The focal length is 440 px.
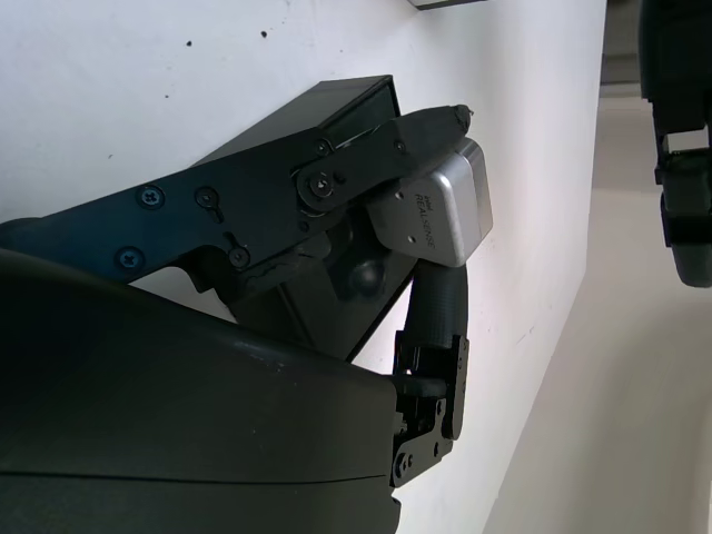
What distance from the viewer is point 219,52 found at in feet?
0.470

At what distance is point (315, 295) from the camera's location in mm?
142

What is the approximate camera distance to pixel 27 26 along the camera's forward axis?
103 mm

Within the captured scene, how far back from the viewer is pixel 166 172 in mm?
135

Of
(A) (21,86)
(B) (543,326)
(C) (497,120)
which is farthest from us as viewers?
(B) (543,326)

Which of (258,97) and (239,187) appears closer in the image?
(239,187)

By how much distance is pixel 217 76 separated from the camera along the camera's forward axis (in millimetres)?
144

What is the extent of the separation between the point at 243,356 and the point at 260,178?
3.3 cm

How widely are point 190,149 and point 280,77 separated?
0.159ft

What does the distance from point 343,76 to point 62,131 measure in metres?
0.115

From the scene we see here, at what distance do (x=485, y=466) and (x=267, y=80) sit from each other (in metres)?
0.453

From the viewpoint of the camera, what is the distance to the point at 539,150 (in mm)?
421

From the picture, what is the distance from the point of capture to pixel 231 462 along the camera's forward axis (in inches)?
2.50

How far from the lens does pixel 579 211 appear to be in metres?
0.604

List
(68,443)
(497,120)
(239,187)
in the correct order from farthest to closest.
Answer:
(497,120)
(239,187)
(68,443)

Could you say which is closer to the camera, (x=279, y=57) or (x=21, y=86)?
(x=21, y=86)

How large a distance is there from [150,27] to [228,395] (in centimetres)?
11.6

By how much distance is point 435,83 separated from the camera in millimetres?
252

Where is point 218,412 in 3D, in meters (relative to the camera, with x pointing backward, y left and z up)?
(-0.062, 0.021, -0.020)

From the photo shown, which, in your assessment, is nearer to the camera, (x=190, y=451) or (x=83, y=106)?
(x=190, y=451)

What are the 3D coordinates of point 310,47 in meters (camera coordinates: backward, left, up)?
(-0.174, 0.022, 0.088)

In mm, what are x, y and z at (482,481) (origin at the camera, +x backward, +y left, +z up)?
(-475, -127, -233)
